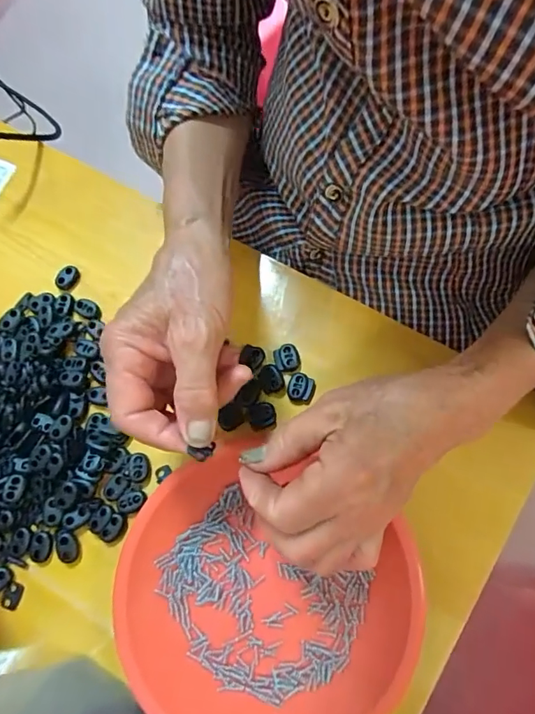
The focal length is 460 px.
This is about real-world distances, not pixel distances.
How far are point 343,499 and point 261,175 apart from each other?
0.299 m

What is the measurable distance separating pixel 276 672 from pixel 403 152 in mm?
342

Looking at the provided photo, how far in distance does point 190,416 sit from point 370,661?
19.2cm

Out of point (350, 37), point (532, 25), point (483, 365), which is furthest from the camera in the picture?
point (483, 365)

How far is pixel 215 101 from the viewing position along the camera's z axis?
0.336 m

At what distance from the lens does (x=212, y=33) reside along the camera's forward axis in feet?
1.125

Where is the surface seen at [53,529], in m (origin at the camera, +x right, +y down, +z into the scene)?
(-0.156, 0.128, 0.341)

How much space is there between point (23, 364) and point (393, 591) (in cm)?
31.8

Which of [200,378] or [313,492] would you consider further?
[200,378]

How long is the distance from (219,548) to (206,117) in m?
0.298

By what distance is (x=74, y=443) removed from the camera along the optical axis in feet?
1.138

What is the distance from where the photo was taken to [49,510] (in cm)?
33.8

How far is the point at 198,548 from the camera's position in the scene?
319mm

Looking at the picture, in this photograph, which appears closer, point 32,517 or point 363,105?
point 363,105

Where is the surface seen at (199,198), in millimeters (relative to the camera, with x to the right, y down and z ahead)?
(-41, -97, 297)

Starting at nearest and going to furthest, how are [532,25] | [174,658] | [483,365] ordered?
[532,25]
[483,365]
[174,658]

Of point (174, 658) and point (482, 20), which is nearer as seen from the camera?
point (482, 20)

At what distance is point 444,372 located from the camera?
0.786 ft

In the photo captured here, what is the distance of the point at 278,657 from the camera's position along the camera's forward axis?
0.950 ft

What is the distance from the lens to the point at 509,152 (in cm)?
24.4

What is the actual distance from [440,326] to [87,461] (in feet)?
0.950

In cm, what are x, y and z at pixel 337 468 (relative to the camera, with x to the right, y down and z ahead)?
(3.4, 5.5, 21.7)

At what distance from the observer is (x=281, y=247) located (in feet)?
1.296
